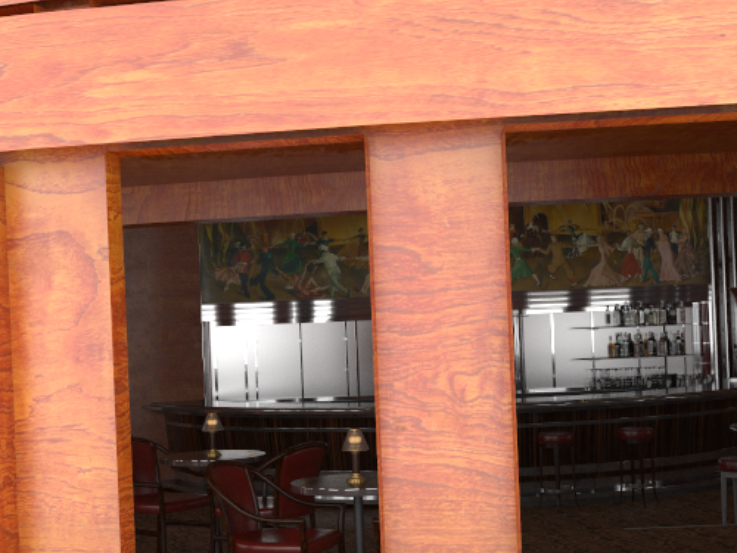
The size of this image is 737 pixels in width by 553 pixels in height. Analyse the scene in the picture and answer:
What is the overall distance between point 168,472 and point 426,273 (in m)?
11.9

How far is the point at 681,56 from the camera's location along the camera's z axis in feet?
13.1

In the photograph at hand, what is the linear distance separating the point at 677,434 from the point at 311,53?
10727 millimetres

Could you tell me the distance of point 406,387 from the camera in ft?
13.8

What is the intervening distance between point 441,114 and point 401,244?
452 millimetres

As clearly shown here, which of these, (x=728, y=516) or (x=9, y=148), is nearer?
(x=9, y=148)

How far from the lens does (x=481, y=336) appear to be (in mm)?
4200

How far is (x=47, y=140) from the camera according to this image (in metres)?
4.13

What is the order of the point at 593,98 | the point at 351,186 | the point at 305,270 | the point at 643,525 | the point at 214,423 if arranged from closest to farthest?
1. the point at 593,98
2. the point at 351,186
3. the point at 214,423
4. the point at 643,525
5. the point at 305,270

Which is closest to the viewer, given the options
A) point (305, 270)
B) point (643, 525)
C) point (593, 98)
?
point (593, 98)

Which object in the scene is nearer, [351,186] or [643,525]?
[351,186]

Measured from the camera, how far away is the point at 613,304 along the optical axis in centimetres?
1640

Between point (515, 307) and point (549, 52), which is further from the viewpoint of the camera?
point (515, 307)

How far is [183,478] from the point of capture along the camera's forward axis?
15.3m

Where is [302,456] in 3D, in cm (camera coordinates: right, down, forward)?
(-37, 101, 733)

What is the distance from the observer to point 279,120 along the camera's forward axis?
4052 millimetres

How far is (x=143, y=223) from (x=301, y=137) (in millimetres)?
2804

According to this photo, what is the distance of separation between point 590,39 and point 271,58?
3.15 ft

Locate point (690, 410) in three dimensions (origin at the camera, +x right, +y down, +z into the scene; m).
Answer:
(3.37, 1.42, 14.06)

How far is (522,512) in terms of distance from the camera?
503 inches

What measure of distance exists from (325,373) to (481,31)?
12.4 meters

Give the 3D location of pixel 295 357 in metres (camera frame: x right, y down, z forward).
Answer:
(-0.91, 1.01, 16.26)

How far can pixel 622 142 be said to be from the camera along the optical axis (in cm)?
613
